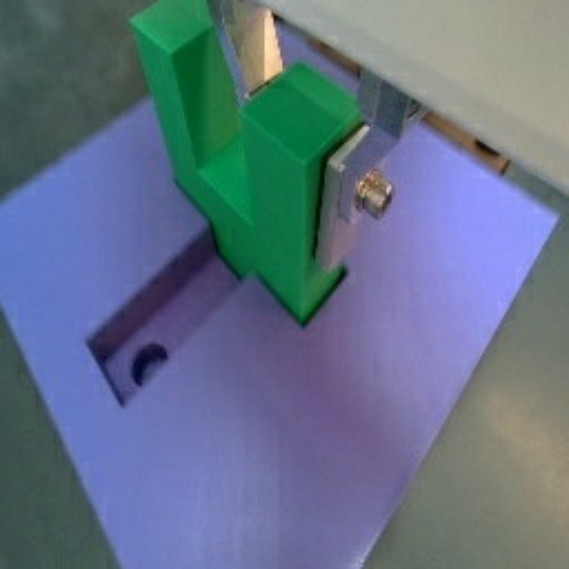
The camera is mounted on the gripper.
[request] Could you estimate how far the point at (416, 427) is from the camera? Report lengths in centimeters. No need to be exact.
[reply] 14 centimeters.
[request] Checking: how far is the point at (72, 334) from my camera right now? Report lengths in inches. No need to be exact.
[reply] 6 inches.
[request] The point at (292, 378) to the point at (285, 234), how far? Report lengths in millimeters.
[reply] 50 millimeters.
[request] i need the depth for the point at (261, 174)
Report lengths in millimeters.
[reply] 121 millimeters.
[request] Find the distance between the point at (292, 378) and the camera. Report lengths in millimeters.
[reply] 151 millimeters.
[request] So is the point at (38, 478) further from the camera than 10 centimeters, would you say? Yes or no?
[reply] Yes.
